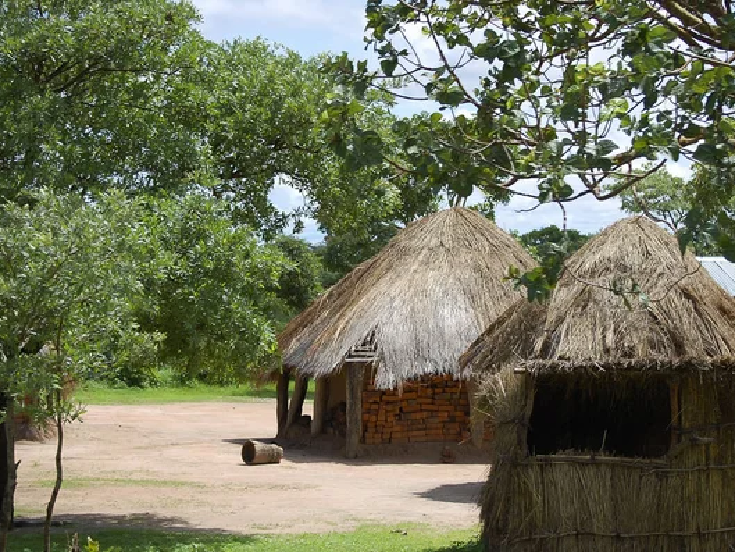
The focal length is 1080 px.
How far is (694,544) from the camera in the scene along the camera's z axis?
8871mm

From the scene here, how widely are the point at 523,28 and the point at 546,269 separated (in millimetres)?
2469

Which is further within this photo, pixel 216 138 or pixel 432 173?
pixel 216 138

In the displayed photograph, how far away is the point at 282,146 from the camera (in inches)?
518

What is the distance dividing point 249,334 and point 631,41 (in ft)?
20.7

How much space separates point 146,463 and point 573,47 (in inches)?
509

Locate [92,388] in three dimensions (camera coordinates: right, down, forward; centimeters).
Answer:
(-794, 325, 3127)

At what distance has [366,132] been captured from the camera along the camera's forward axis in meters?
5.69

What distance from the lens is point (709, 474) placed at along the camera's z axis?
8941 millimetres

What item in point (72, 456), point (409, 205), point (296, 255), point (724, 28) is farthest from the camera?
point (296, 255)

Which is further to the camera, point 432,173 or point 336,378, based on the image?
point 336,378

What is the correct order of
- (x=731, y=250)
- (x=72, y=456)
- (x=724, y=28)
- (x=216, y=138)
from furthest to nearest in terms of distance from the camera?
(x=72, y=456) → (x=216, y=138) → (x=724, y=28) → (x=731, y=250)

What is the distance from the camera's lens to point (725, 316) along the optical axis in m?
9.50

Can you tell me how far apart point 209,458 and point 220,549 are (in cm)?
838

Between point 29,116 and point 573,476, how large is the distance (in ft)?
20.3

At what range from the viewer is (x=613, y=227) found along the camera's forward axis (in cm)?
1027

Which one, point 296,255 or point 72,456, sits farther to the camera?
point 296,255

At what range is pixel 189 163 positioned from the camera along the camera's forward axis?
1167 cm

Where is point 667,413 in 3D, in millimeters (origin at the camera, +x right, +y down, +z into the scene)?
(3230, 1480, 11626)

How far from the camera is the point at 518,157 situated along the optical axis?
246 inches

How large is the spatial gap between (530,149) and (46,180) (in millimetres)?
5880

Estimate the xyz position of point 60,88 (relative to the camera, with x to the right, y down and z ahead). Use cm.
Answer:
(-331, -202, 1169)

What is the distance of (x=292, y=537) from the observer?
1114cm
